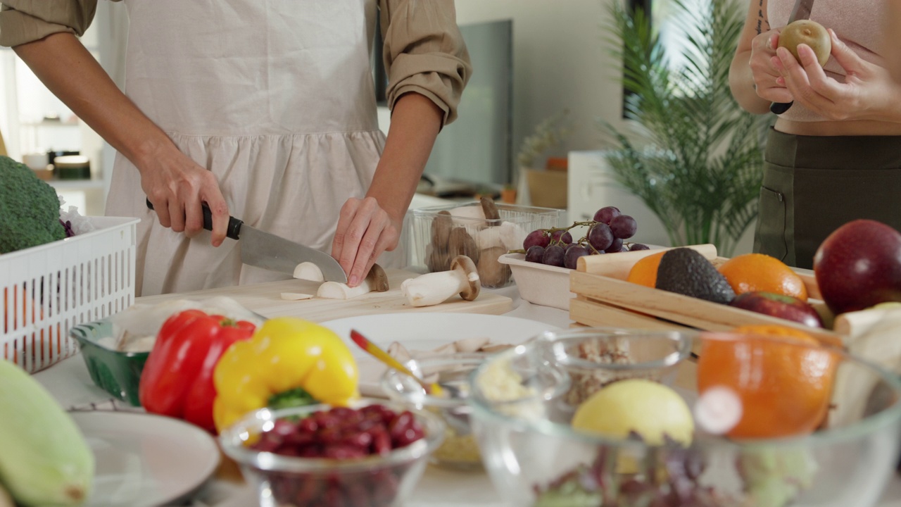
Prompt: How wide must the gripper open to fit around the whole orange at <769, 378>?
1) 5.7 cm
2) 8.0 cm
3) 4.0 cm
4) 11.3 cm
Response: 2) 8.0 cm

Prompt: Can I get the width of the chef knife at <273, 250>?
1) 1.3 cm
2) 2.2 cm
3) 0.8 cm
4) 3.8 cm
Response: 4) 3.8 cm

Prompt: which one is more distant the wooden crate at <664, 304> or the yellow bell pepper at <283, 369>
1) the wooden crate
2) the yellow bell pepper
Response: 1) the wooden crate

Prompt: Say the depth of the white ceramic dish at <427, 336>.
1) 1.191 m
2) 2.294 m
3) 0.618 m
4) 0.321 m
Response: 1) 1.191 m

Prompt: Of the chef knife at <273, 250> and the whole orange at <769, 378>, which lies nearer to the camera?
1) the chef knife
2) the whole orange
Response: 2) the whole orange

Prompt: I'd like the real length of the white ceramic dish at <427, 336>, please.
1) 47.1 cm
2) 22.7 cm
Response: 2) 22.7 cm

